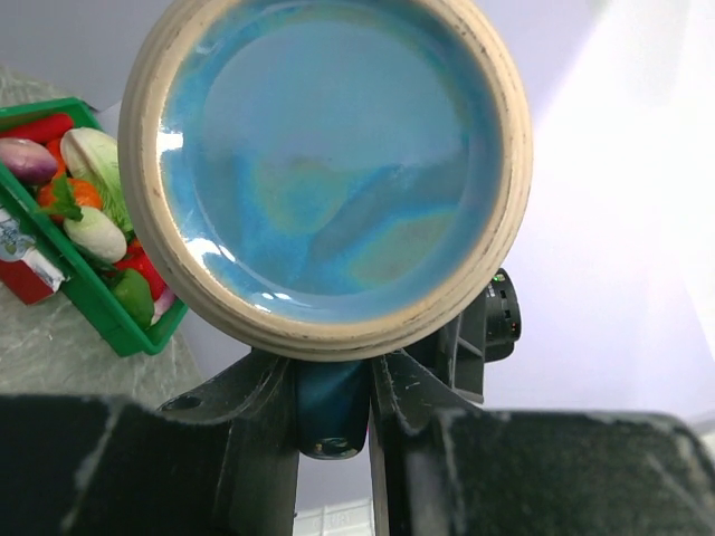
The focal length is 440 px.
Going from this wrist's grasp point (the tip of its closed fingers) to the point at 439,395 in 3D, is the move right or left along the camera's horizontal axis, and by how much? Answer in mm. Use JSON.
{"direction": "right", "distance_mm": 21}

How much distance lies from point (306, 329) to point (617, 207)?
824 mm

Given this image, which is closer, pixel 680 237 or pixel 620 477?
pixel 620 477

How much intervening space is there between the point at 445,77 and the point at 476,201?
0.080ft

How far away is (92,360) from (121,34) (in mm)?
509

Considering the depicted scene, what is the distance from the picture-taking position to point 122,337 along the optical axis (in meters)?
0.627

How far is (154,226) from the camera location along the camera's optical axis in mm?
81

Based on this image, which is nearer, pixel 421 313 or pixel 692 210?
pixel 421 313

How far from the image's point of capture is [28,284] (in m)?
0.526

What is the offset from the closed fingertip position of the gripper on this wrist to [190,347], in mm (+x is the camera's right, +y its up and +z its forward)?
(-317, -133, 702)

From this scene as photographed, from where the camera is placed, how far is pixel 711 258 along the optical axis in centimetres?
75.4

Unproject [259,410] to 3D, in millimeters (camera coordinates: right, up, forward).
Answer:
(-17, -24, 75)

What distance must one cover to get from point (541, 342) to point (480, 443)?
0.848 meters

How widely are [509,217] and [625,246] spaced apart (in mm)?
808

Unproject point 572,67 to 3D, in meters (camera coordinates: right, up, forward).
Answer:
(0.365, 0.343, 0.730)

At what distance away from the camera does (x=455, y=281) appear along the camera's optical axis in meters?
0.087

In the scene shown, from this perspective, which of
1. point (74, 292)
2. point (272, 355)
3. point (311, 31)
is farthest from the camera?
point (74, 292)

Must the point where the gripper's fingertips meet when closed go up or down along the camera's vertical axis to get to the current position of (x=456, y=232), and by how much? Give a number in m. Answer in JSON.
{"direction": "up", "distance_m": 0.025}

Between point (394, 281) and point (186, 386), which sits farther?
point (186, 386)

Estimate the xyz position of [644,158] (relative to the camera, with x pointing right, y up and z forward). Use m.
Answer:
(0.494, 0.193, 0.741)

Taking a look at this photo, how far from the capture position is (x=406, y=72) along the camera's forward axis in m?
0.082

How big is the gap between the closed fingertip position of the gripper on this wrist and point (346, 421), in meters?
0.045

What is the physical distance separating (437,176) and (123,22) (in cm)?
78.8

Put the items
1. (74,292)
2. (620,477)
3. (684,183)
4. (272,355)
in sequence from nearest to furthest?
(620,477) → (272,355) → (74,292) → (684,183)

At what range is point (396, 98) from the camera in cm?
8.2

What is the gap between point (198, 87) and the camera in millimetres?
80

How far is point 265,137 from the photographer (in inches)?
3.19
